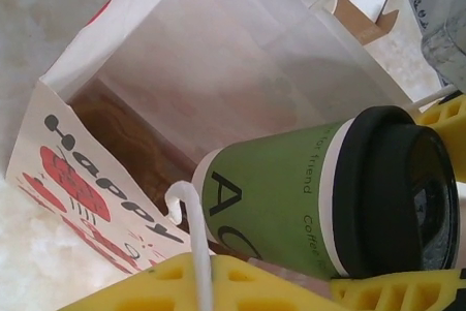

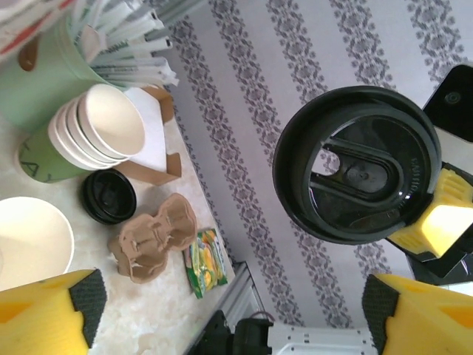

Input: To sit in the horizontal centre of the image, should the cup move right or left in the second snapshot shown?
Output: right
